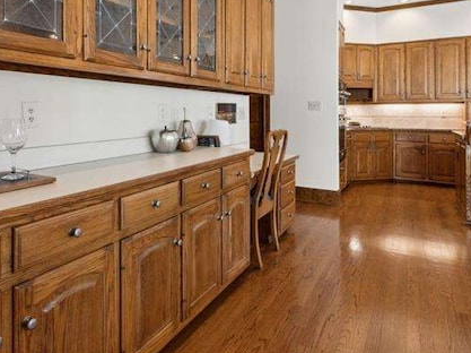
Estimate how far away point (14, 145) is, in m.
1.330
